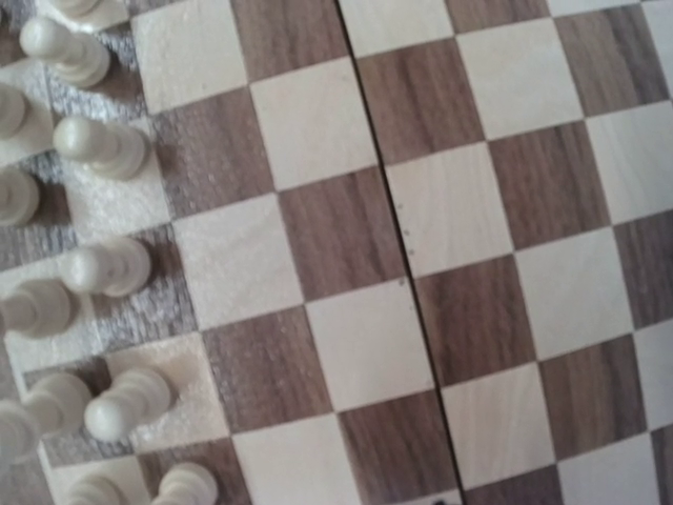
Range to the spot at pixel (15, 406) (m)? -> 0.115 metres.
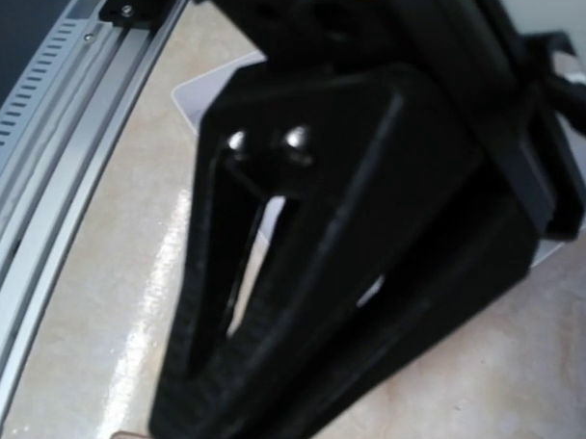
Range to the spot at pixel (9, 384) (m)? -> 0.309 metres.
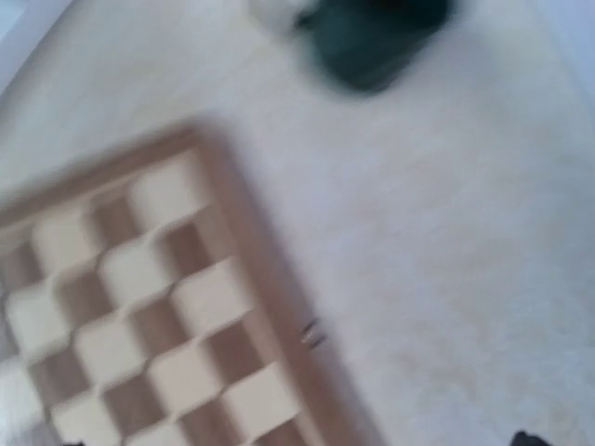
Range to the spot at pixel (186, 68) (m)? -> 0.304 metres.
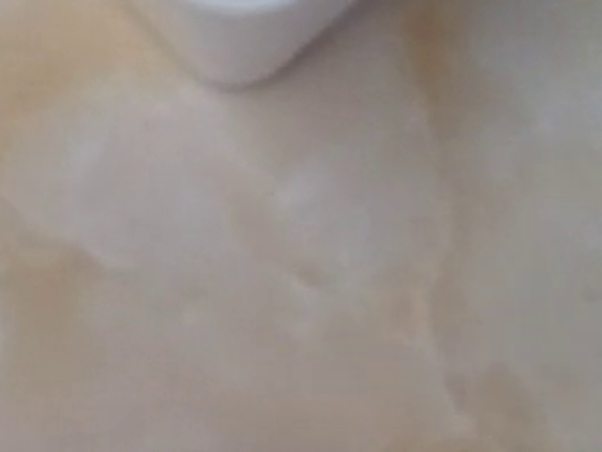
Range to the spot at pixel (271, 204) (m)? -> 0.148 metres.
